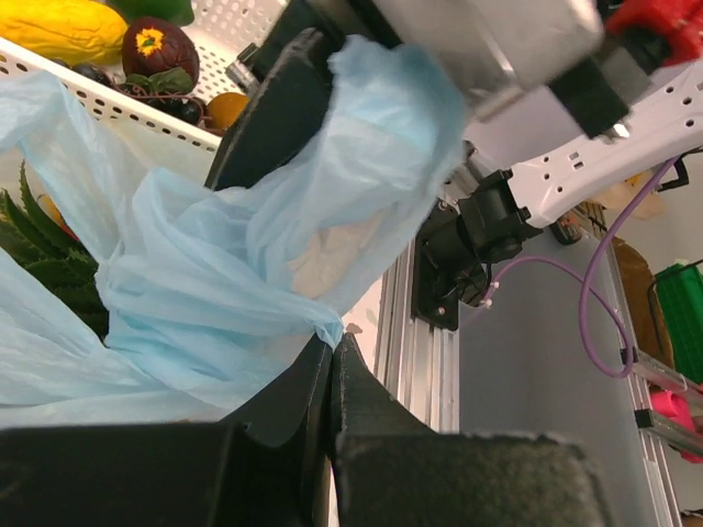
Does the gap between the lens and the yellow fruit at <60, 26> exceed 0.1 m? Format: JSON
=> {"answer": true}
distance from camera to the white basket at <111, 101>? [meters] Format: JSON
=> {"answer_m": 0.293}
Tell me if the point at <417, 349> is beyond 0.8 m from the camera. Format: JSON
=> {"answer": false}
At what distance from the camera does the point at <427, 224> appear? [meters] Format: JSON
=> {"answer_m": 0.576}
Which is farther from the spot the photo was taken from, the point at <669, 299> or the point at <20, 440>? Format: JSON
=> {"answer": "point at <669, 299>"}
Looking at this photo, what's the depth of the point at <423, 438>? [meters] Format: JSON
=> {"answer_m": 0.033}
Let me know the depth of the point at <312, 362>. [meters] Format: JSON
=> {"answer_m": 0.110}
